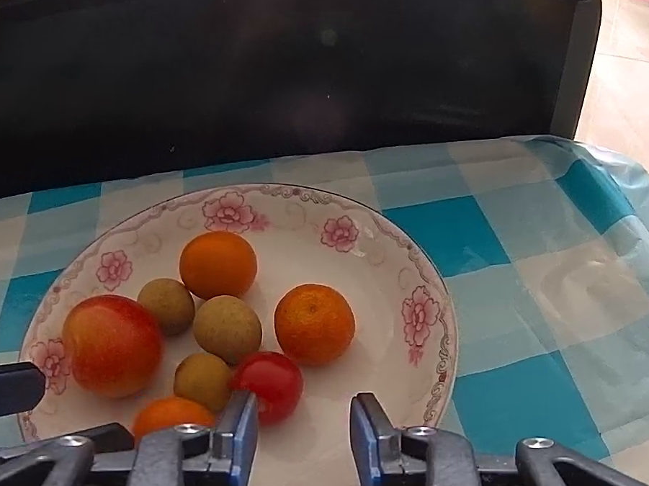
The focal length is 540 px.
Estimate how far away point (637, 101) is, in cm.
92.9
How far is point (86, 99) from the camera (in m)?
0.289
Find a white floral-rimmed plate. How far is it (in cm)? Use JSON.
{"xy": [412, 277], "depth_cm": 21.5}
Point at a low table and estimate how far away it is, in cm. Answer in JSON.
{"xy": [585, 299], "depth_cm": 22.5}
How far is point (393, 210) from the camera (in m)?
0.282
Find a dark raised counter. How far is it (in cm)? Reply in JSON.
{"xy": [225, 18], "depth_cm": 25.9}
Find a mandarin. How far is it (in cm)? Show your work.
Pixel: (315, 324)
Edge pixels: (315, 284), (315, 366)
Span in the image = 366 - 284 = 82 px
Real span: about 3.2 cm
Distance = focal length * real span / span in the image = 540 * 3.2 / 82 = 21.1 cm
